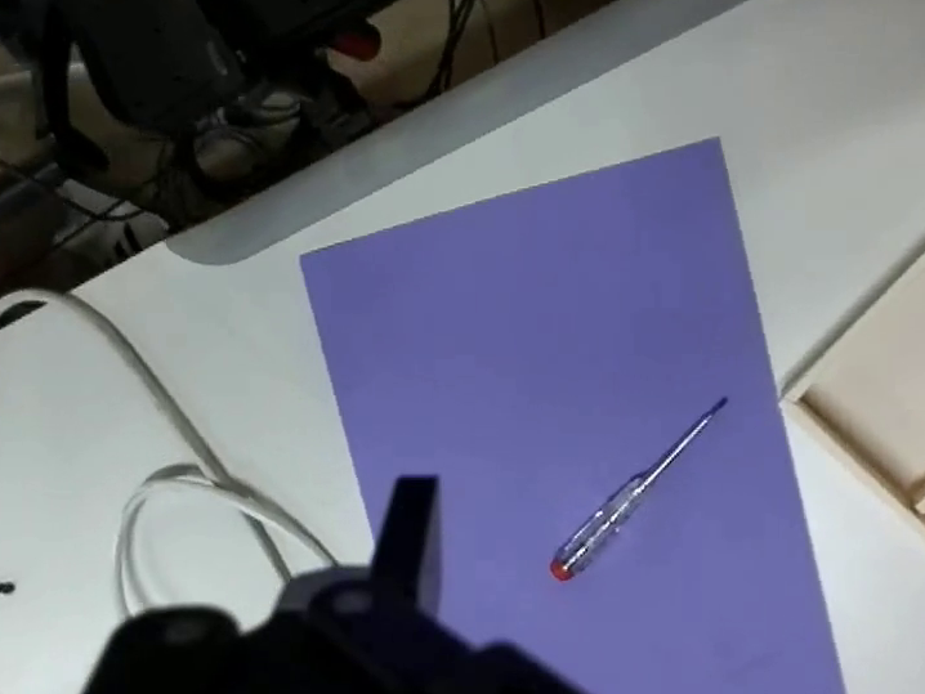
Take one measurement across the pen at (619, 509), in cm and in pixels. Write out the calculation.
Actual size ≈ 14.4 cm
Edge pixels: (554, 577), (725, 399)
Size in the image = √((725 - 554)² + (577 - 399)²) = 247 px
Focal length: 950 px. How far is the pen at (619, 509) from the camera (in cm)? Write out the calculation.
Depth = focal length × actual size / size in the image = 950 × 14.4 / 247 = 55.4 cm
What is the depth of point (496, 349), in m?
0.55
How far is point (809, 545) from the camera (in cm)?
52.3
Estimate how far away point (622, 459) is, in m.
0.54
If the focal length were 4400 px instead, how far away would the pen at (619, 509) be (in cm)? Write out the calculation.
Depth = focal length × actual size / size in the image = 4400 × 14.4 / 247 = 256.5 cm
